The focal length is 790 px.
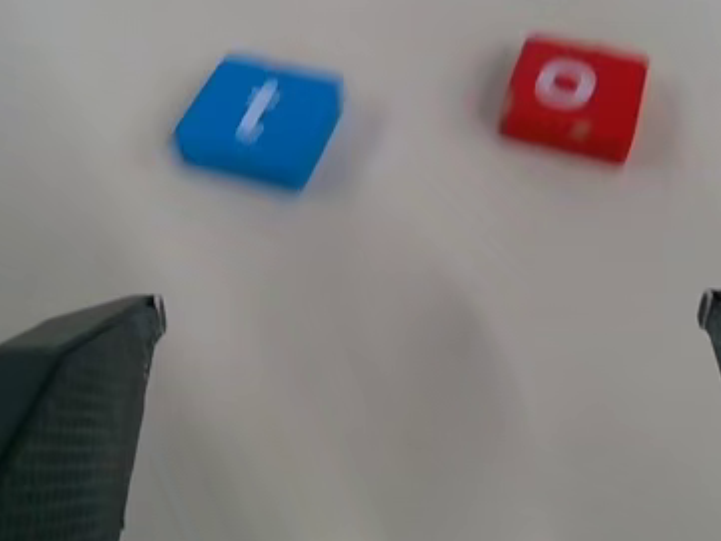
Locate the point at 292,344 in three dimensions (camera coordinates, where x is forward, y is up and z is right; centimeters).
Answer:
(15.7, -1.5, -1.3)

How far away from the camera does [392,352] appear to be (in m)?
0.155

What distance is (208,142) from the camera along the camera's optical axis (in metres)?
0.176

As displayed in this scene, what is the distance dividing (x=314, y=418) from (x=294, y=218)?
0.050 meters

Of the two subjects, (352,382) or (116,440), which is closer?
(116,440)

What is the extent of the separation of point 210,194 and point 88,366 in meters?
0.107

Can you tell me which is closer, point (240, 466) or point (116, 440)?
point (116, 440)

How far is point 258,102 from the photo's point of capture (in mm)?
181

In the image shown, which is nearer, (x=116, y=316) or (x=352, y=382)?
(x=116, y=316)

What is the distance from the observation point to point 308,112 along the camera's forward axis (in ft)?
0.588

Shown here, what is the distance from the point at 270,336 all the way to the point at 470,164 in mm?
63

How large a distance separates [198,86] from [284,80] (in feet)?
0.101

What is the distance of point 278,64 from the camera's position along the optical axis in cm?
20.7

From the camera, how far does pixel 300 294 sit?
16.5 centimetres

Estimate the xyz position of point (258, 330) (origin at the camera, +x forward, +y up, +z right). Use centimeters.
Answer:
(16.0, -1.2, -2.0)

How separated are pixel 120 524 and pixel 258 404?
5.7cm

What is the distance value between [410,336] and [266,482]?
1.55 inches

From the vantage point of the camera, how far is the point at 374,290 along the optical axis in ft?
0.538

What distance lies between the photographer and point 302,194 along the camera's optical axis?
18.1 centimetres

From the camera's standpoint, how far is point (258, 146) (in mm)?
173

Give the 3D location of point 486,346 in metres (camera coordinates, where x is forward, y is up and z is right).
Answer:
(0.153, -0.015, 0.025)
